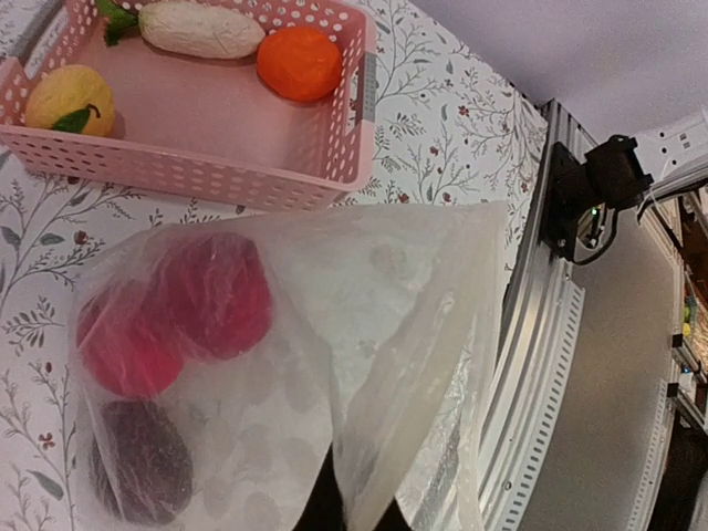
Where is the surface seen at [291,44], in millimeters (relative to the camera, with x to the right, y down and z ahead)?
(-54, -198, 304)

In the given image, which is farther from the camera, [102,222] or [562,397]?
[562,397]

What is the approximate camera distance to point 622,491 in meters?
0.42

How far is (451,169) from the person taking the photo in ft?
1.35

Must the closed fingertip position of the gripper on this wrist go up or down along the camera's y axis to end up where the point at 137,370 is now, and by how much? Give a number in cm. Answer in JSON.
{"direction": "down", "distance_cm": 2.3}

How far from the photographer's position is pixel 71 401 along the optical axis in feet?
0.70

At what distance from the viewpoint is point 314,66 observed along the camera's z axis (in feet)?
1.02

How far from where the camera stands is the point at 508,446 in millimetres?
351

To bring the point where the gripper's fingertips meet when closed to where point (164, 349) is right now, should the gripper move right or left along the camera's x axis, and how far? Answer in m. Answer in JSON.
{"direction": "left", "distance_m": 0.126}

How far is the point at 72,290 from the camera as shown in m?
0.23

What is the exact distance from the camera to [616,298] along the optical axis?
0.50 metres

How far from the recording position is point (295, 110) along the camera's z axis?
13.53 inches

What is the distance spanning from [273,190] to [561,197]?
411mm

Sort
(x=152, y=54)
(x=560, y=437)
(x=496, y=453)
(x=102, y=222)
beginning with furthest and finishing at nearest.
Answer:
1. (x=560, y=437)
2. (x=496, y=453)
3. (x=152, y=54)
4. (x=102, y=222)

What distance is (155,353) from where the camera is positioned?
0.23m

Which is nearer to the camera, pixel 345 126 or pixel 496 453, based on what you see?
pixel 345 126

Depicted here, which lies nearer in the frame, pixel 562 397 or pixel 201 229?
pixel 201 229

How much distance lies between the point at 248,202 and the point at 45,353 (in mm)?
201

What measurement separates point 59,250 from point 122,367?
11.0 centimetres

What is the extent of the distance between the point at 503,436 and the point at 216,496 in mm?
290

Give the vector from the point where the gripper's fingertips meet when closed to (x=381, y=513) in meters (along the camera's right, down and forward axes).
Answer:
(0.005, -0.004, -0.034)

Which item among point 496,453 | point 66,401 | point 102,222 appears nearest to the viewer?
point 66,401

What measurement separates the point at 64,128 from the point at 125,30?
0.17 m

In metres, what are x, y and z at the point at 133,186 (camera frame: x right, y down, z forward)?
(-0.177, -0.061, 0.269)

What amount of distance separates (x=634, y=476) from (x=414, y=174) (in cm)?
62.1

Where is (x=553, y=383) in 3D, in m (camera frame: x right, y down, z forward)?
(0.248, 0.149, 0.398)

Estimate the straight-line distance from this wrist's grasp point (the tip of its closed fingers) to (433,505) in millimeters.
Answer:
286
